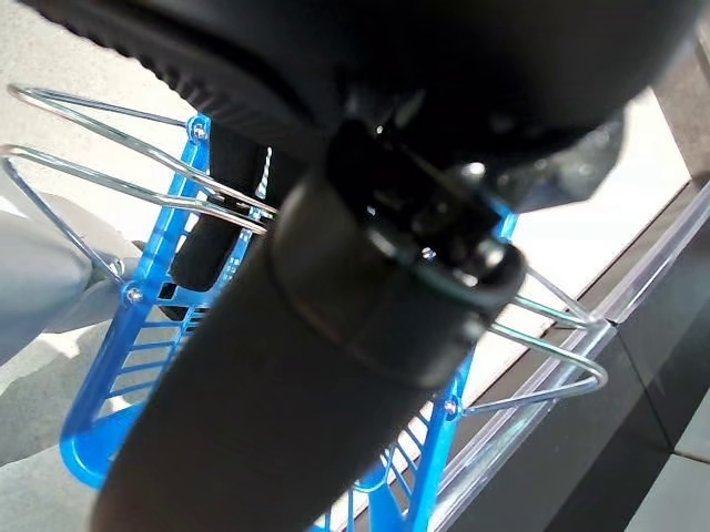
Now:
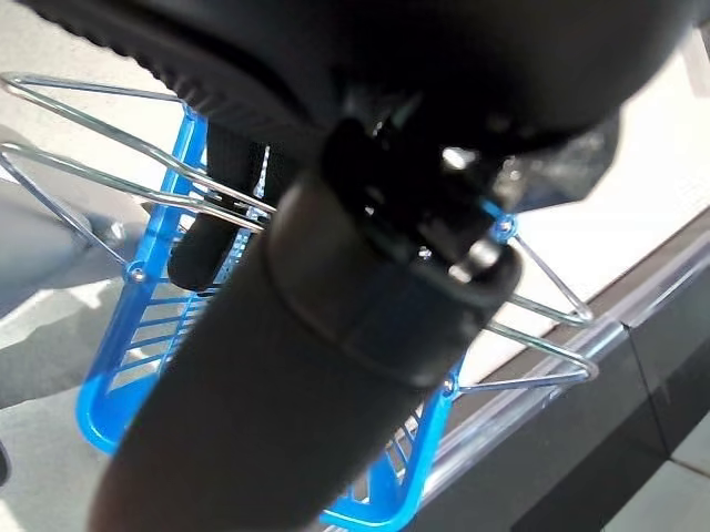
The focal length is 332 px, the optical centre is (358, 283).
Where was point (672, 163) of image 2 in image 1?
[627, 170]
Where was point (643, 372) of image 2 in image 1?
[636, 367]
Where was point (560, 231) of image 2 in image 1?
[536, 240]
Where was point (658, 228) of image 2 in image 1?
[624, 230]
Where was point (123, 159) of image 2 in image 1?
[106, 202]
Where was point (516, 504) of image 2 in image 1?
[537, 517]
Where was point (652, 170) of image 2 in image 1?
[610, 178]
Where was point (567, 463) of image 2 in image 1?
[580, 467]
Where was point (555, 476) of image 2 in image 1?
[570, 481]
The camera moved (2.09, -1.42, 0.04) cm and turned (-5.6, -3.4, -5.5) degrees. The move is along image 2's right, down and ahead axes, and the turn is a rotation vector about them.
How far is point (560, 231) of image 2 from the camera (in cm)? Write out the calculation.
Same point in image 1: (536, 240)
Lens distortion: small
Corrected for the turn = (536, 240) rotated by (5.6, 3.4, 5.5) degrees = (570, 224)
Parallax in x = 570 - 560 = 10 px
Pixels from centre = 570 - 358 = 212 px
Depth = (focal length * move right - pixels from centre * move ahead) / parallax = (332 * 2.09 - 212 * 0.04) / 10 = (693.88 - 8.48) / 10 = 685.4 / 10 = 68.5 cm
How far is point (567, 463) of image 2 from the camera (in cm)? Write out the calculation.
Same point in image 1: (580, 467)
Lens distortion: small
Corrected for the turn = (580, 467) rotated by (5.6, 3.4, 5.5) degrees = (580, 454)
Parallax in x = 580 - 567 = 13 px
Pixels from centre = 580 - 358 = 222 px
Depth = (focal length * move right - pixels from centre * move ahead) / parallax = (332 * 2.09 - 222 * 0.04) / 13 = (693.88 - 8.88) / 13 = 685 / 13 = 52.7 cm
